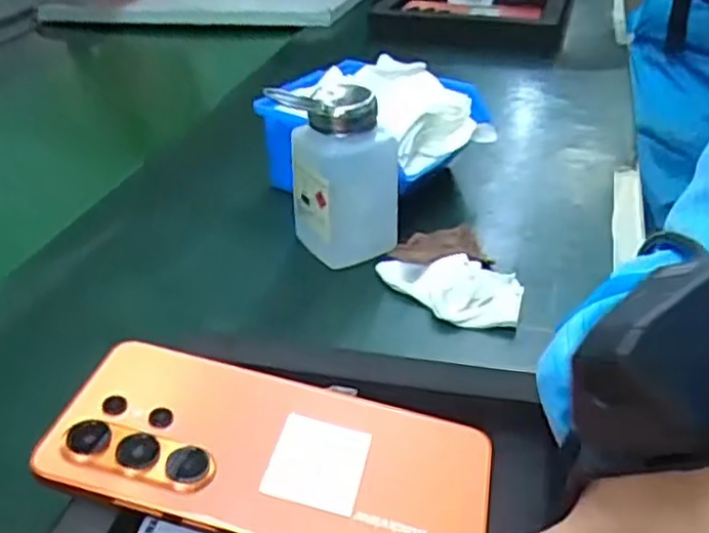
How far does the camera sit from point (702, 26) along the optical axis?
104.3 cm

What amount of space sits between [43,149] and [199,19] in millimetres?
494

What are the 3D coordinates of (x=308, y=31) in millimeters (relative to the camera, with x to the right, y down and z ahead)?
(-63, -326, 983)

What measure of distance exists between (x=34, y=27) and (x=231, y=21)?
0.364 m

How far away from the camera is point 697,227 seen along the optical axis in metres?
0.264

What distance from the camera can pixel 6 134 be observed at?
1.355 m

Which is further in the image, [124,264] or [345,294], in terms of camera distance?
[124,264]

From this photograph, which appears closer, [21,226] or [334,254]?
[334,254]

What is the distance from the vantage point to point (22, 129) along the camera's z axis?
52.78 inches

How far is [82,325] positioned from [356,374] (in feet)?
0.647

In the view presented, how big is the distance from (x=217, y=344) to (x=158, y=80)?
2.975ft

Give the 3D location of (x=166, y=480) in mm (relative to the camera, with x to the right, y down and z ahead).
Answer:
(-70, 79, 263)

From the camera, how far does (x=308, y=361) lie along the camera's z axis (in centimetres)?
33.2

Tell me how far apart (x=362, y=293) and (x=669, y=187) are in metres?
0.860

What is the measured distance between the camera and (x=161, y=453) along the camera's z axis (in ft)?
0.883

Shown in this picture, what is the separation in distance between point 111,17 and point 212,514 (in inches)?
40.98

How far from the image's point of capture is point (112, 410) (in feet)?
0.943

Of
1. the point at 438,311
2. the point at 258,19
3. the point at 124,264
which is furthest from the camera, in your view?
the point at 258,19

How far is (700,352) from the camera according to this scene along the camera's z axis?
0.587 ft

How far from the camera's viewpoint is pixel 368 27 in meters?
0.913

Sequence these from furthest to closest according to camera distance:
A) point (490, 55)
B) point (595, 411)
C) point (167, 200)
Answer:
point (490, 55) → point (167, 200) → point (595, 411)

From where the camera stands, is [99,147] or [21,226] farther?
[21,226]

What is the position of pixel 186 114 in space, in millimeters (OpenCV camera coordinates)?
(-292, -265, 1233)
